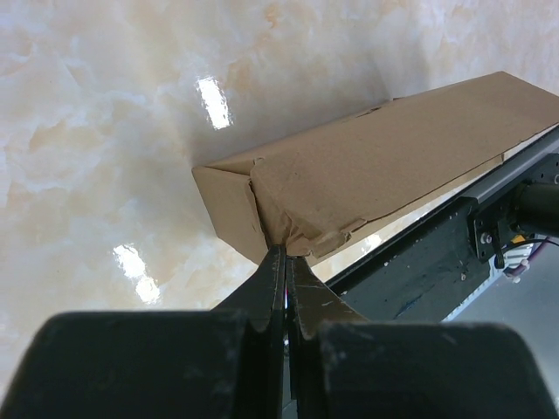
Tell me the distance from the camera to the spot at pixel x=384, y=251.
Options: 69.5 cm | 146.3 cm | 33.1 cm
33.1 cm
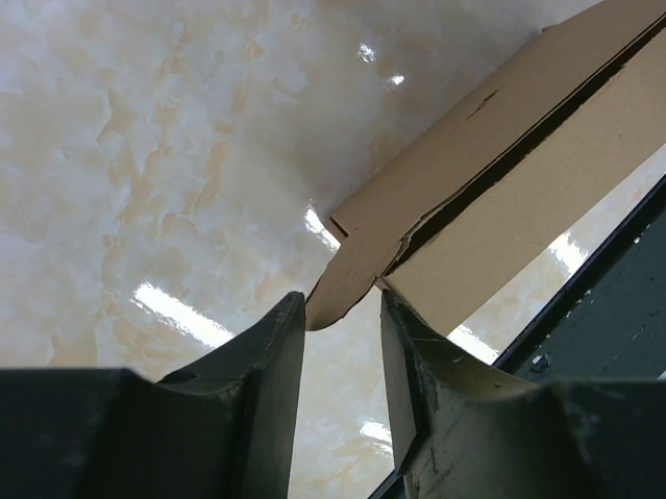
Tell me the distance from the camera to the spot at pixel x=617, y=272.
Options: 31.2 cm | 3.4 cm | 7.1 cm | 14.9 cm
31.2 cm
